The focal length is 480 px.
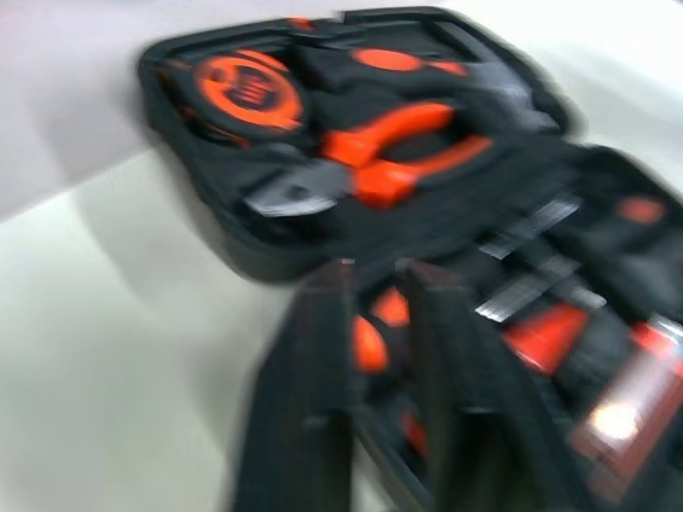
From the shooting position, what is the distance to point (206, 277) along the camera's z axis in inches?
7.03

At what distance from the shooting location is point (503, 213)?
0.23 m

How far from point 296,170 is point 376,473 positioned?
0.397ft

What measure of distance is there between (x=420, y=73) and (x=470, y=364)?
0.769ft

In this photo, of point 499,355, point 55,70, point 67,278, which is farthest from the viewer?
point 55,70

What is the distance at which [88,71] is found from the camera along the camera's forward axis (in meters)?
0.22

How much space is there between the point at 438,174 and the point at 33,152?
0.17 m

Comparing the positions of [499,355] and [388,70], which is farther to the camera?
[388,70]

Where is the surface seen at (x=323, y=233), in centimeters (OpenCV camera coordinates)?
(-0.7, -0.9, 18.8)

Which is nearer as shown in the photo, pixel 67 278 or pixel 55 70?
pixel 67 278

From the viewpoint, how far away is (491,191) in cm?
23.3

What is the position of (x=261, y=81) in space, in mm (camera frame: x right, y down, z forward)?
(-38, -83, 224)

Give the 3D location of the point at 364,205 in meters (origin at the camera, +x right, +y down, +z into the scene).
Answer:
(0.010, -0.021, 0.202)

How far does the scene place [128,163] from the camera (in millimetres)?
197

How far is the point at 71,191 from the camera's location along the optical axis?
0.18 metres

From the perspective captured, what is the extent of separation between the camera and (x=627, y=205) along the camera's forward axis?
0.856 feet

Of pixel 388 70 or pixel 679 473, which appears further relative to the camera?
pixel 388 70

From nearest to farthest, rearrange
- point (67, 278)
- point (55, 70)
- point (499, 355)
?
1. point (499, 355)
2. point (67, 278)
3. point (55, 70)

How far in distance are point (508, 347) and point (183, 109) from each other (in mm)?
179

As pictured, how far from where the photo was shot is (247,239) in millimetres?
174

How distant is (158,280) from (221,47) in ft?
0.41

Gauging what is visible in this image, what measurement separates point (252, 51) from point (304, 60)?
27 millimetres

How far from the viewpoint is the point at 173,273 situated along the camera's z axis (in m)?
0.17
